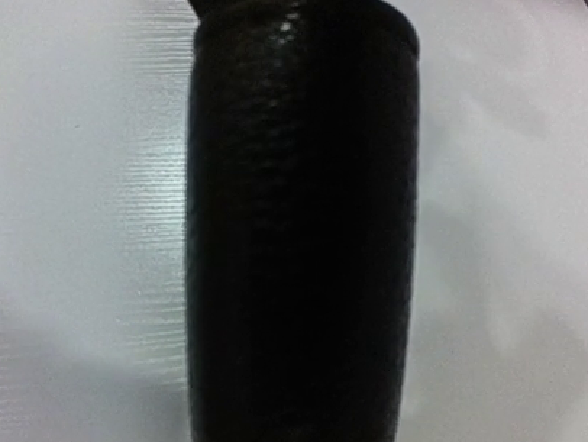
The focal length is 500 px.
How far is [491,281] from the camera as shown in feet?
1.05

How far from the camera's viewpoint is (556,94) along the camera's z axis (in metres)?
0.43

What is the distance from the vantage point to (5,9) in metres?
0.31

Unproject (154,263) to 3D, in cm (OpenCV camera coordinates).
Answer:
(-7.8, 2.3, 26.9)

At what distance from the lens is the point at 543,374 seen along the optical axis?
0.30 m

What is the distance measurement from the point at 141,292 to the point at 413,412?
0.560 feet

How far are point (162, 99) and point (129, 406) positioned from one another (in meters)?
0.19

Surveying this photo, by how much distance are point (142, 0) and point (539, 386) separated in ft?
1.31

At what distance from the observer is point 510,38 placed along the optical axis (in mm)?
442

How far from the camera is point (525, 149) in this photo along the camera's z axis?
38.1 cm

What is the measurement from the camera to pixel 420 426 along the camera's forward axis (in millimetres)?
268

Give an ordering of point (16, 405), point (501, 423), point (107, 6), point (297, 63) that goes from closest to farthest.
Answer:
point (297, 63) → point (16, 405) → point (501, 423) → point (107, 6)

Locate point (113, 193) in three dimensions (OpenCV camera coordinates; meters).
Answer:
(-0.106, -0.017, 0.279)

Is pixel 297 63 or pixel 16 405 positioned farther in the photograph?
pixel 16 405

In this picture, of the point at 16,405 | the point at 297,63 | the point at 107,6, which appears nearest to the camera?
the point at 297,63

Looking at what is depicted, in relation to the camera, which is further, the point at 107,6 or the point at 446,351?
the point at 107,6

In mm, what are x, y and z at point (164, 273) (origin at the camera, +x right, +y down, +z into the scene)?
(-72, 29, 268)

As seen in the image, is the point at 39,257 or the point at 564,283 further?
the point at 564,283

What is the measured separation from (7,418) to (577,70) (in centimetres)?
57.9

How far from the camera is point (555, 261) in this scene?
0.34 meters

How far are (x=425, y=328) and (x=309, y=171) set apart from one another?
0.27 meters

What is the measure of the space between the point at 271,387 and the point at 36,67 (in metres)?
0.33

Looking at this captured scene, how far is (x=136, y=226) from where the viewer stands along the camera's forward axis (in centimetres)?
27.4
